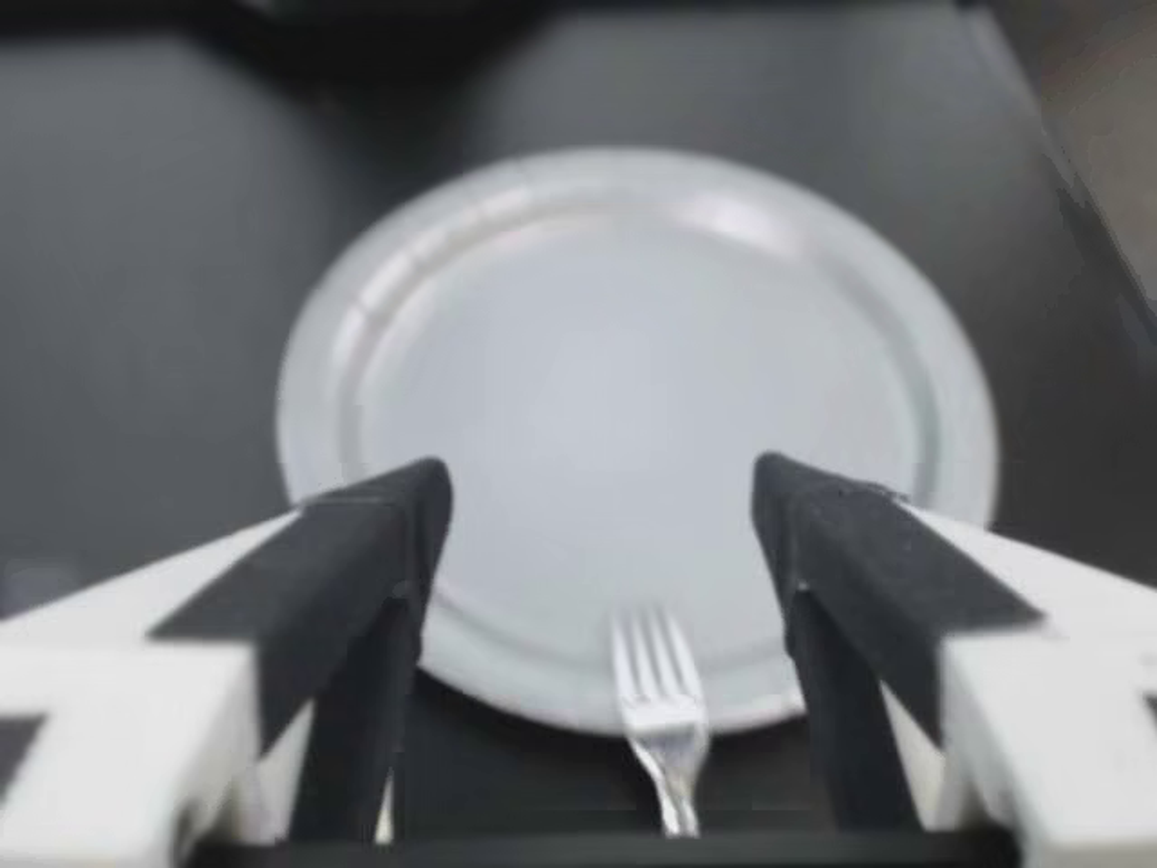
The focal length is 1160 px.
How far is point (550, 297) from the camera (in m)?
0.472
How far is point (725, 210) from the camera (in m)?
0.497
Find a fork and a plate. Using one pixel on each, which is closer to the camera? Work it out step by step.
Fork: pixel (655, 713), depth ≈ 35.7 cm
Plate: pixel (631, 360), depth ≈ 45.4 cm
Depths: 35.7 < 45.4
Closer to the camera: fork
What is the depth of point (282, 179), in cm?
51.4
